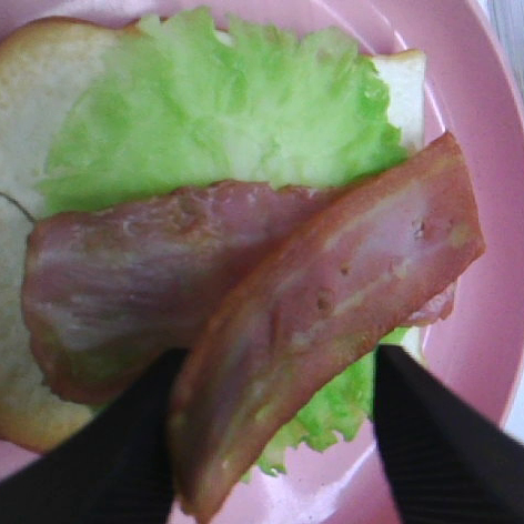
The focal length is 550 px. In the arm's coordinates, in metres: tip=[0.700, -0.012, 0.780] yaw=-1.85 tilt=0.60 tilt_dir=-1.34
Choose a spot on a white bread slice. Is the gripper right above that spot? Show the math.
White bread slice: pixel (18, 100)
Going straight down, the gripper lands at: (280, 385)
Error right in the picture ≈ -0.048 m
Error up in the picture ≈ 0.059 m
Picture right, in the arm's axes = (cos(yaw), sin(yaw)) = (cos(-1.85), sin(-1.85)) = (-0.276, -0.961)
Picture up, in the arm's axes = (-sin(yaw), cos(yaw)) = (0.961, -0.276)
Move = error right · picture right + error up · picture up = -0.048 · (-0.276, -0.961) + 0.059 · (0.961, -0.276) = (0.070, 0.030) m
New position = tip + move = (0.700, -0.012) + (0.070, 0.030) = (0.770, 0.018) m
Length of the move = √(0.070² + 0.030²) = 0.076 m
Lined up (within 0.02 m)? 0.076 ≥ 0.02, so no
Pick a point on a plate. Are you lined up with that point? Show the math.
Plate: pixel (333, 491)
Going straight down, the gripper lands at: (280, 385)
Error right in the picture ≈ 0.044 m
Error up in the picture ≈ -0.053 m
Picture right, in the arm's axes = (cos(yaw), sin(yaw)) = (cos(-1.85), sin(-1.85)) = (-0.276, -0.961)
Picture up, in the arm's axes = (-sin(yaw), cos(yaw)) = (0.961, -0.276)
Move = error right · picture right + error up · picture up = 0.044 · (-0.276, -0.961) + (-0.053) · (0.961, -0.276) = (-0.063, -0.028) m
New position = tip + move = (0.700, -0.012) + (-0.063, -0.028) = (0.637, -0.040) m
Length of the move = √((-0.063)² + (-0.028)²) = 0.069 m
Lined up (within 0.02 m)? 0.069 ≥ 0.02, so no
